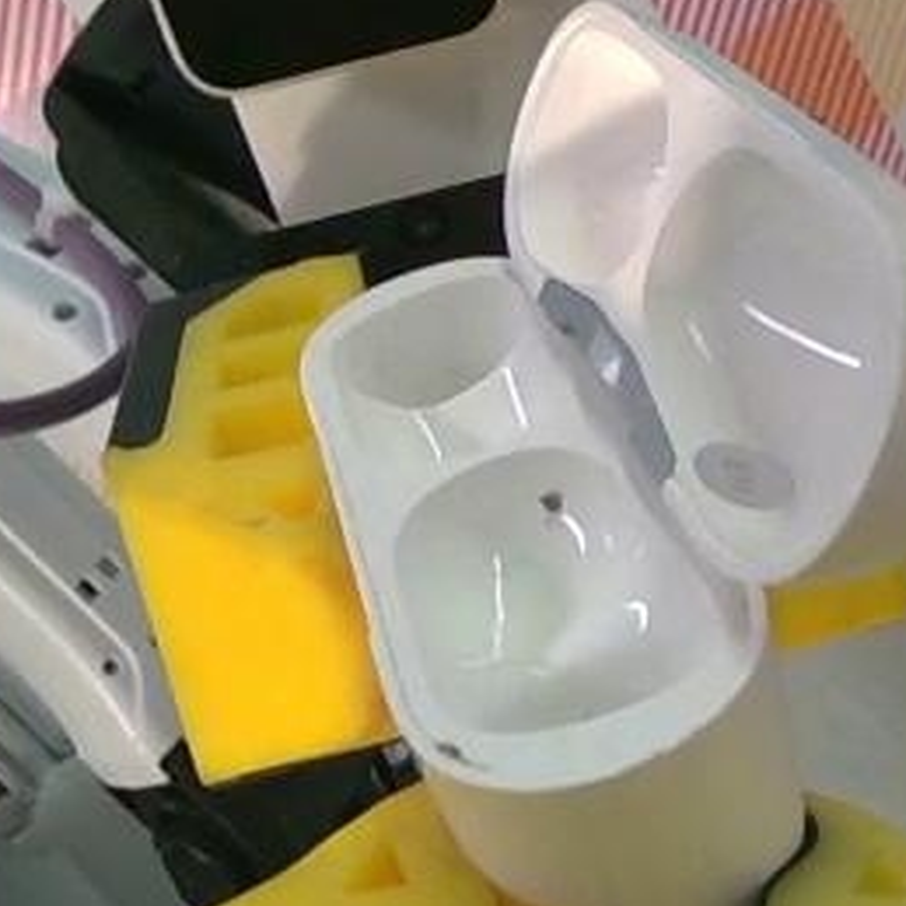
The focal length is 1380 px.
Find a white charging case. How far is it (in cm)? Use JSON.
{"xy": [729, 376], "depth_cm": 8.4}
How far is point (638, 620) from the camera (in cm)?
8.0
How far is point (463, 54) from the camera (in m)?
0.18
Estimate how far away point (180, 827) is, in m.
0.48
